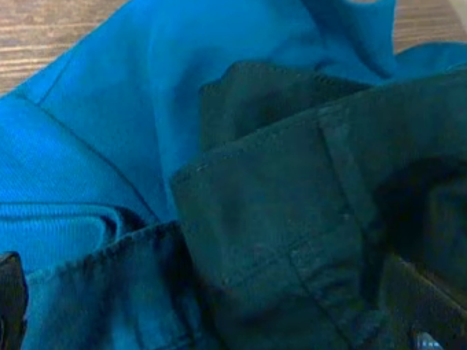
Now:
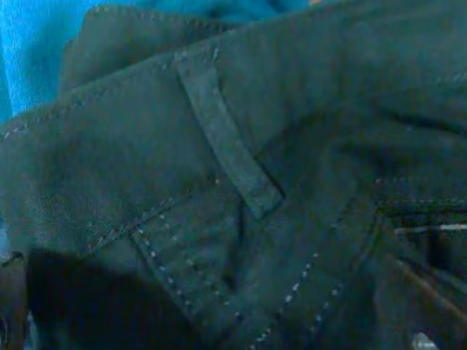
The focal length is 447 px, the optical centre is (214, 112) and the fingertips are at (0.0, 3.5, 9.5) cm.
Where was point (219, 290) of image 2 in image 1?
[359, 302]
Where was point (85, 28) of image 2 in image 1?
[227, 75]
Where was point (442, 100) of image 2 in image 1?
out of view
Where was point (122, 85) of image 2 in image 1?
[279, 134]
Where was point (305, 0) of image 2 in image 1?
[391, 56]
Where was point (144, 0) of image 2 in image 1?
[269, 52]
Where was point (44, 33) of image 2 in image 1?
[184, 73]
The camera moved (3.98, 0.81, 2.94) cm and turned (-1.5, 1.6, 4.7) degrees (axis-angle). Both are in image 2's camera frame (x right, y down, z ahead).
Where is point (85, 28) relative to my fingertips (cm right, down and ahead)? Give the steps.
Match in image 1: (227, 75)
Lens distortion: small
Corrected for the turn = (227, 75) rotated by (1.5, -1.6, -4.7) degrees = (211, 63)
Disparity in x = 211 - 85 = 126 px
Pixels from centre = 211 - 214 = -3 px
Depth = (focal length * move right - pixels from centre * move ahead) / disparity = (447 * 3.98 - (-3) * 2.94) / 126 = (1779.06 - (-8.82)) / 126 = 1787.88 / 126 = 14.2 cm
Right of the camera = (x - centre x) * depth / focal length = (85 - 214) * 14.2 / 447 = -4.1 cm
Down from the camera = (y - centre y) * depth / focal length = (28 - 112) * 14.2 / 447 = -2.7 cm
From the fingertips = (right, down, depth) - fingertips = (-4.1, -2.7, 14.2) - (0.0, 3.5, 9.5) = (-4.1, -6.2, 4.7) cm
If I closed now, would that point be between the fingertips? no
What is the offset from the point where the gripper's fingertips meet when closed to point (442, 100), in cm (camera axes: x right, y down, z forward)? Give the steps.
Match in image 1: out of view, so can't triangulate
Depth by eye ≈ 15.4 cm
Right of the camera = (x - centre x) * depth / focal length = (442 - 214) * 15.4 / 447 = 7.9 cm
Down from the camera = (y - centre y) * depth / focal length = (100 - 112) * 15.4 / 447 = -0.4 cm
From the fingertips = (right, down, depth) - fingertips = (7.9, -0.4, 15.4) - (0.0, 3.5, 9.5) = (7.9, -3.9, 5.9) cm
If I closed now, would that point be between the fingertips? no
